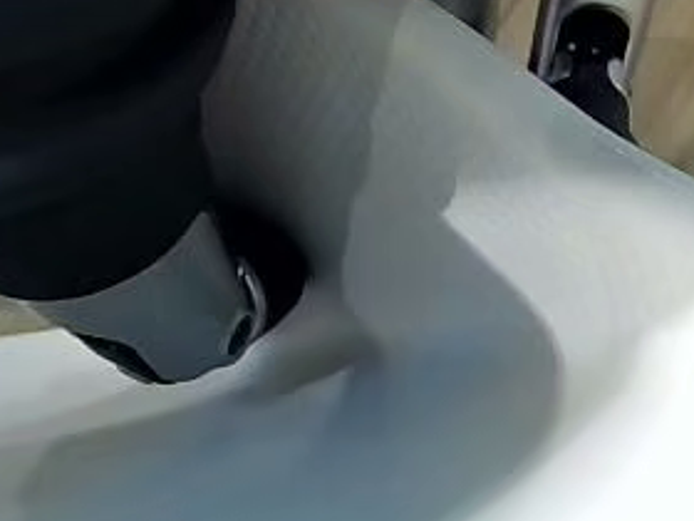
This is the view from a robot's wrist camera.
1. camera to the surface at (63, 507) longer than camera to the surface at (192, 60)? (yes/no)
yes
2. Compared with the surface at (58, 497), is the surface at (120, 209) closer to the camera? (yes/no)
yes
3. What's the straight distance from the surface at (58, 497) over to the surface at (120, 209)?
6.8 cm
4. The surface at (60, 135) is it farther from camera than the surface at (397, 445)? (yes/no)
no
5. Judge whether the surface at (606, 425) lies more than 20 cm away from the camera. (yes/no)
no
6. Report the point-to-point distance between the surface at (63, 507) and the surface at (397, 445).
5.3 cm
